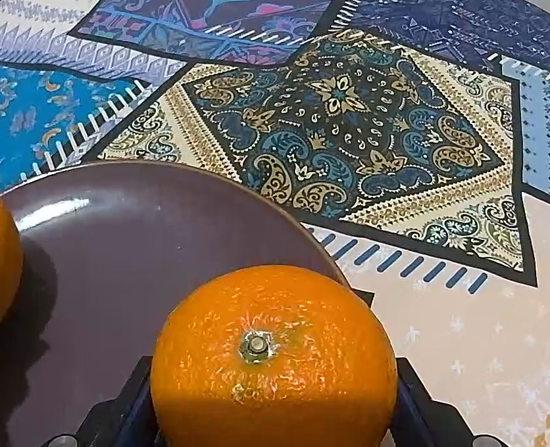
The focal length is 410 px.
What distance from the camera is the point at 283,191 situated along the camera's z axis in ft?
0.634

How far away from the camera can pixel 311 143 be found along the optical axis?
0.209m

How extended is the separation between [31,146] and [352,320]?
20.3cm

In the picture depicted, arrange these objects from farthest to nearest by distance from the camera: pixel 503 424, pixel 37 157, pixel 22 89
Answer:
pixel 22 89 > pixel 37 157 > pixel 503 424

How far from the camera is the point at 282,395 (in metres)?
0.078

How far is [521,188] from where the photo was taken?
0.205 meters

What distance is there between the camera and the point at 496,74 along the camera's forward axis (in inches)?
10.15

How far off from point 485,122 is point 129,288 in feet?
0.748

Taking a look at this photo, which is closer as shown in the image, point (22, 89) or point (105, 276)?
point (105, 276)

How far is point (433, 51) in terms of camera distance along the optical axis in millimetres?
268

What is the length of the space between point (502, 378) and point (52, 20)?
42.2cm

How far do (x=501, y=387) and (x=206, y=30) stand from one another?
315mm

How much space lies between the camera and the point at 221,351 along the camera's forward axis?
0.278 ft

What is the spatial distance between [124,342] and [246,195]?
2.94 inches

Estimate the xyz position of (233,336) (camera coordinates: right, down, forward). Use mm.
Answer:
(-9, 25, 87)

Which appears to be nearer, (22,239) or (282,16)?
(22,239)

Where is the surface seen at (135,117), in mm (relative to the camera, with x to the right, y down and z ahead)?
(-86, -67, 238)

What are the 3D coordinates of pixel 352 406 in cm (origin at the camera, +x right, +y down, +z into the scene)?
(1.7, 3.8, 7.9)

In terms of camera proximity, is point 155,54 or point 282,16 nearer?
point 155,54

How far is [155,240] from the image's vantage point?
0.156m

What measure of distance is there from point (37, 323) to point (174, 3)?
0.293 m

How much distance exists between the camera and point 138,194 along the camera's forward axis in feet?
0.543

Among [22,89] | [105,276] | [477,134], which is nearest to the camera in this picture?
[105,276]
